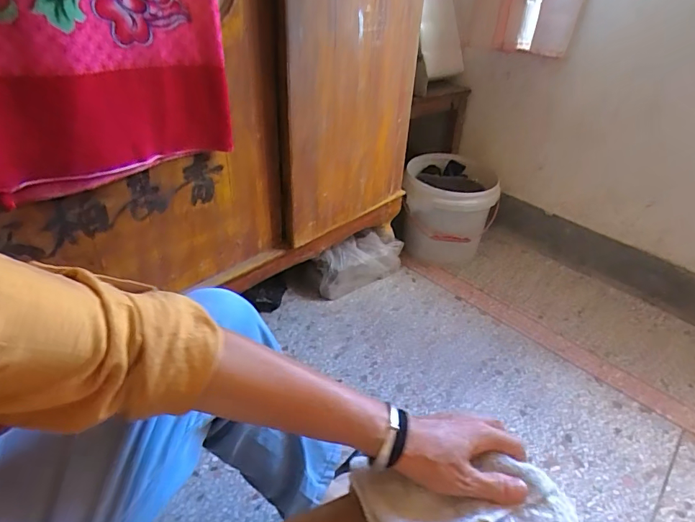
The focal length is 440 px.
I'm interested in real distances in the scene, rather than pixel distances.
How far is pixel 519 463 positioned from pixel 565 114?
1137 mm

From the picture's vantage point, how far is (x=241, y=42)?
66.7 cm

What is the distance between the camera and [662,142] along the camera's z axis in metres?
1.105

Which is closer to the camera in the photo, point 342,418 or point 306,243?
point 342,418

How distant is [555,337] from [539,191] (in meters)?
0.469

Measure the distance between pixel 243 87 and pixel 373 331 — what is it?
0.624m

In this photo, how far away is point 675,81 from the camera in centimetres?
104.6

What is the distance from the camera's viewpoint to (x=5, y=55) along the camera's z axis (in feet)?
1.527

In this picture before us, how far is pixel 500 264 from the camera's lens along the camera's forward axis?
4.390 feet

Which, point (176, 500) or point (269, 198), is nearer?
point (176, 500)

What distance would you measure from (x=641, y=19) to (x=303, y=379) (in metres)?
1.199

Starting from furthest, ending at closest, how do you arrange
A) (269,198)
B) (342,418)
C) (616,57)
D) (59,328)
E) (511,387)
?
(616,57), (511,387), (269,198), (342,418), (59,328)

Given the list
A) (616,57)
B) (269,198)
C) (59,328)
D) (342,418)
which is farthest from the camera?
(616,57)

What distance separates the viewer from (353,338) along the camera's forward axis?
1057mm

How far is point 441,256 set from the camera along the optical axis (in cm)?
127.5

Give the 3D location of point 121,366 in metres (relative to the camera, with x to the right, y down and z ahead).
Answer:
(-0.149, 0.069, 0.305)

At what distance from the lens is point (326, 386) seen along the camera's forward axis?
0.357 metres

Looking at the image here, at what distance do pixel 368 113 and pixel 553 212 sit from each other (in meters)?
0.671

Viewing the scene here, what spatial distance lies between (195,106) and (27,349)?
47.1 centimetres

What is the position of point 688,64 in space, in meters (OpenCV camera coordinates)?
(0.823, -0.474, 1.014)

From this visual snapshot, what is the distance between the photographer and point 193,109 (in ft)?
2.097

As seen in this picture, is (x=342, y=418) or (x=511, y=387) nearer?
(x=342, y=418)

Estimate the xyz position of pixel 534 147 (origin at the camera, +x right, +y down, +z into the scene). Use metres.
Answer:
(0.566, -0.341, 1.299)
